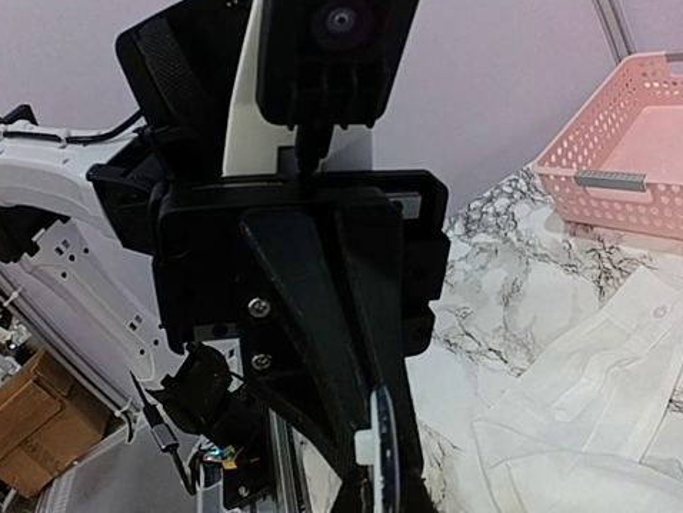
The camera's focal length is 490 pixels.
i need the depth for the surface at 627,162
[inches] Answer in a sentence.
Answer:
Measured from the camera, the surface at 627,162 is 20.8 inches away.
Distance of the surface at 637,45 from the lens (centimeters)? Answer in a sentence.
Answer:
The depth of the surface at 637,45 is 62.1 centimeters.
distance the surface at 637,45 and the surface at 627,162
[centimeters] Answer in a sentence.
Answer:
In the real scene, the surface at 637,45 and the surface at 627,162 are separated by 26.1 centimeters, point to point.
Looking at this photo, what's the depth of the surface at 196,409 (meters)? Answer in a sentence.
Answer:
The surface at 196,409 sits 0.497 meters from the camera.
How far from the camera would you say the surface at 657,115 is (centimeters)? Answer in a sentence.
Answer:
The estimated depth of the surface at 657,115 from the camera is 55.9 centimeters.
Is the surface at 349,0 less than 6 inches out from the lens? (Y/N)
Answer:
Y
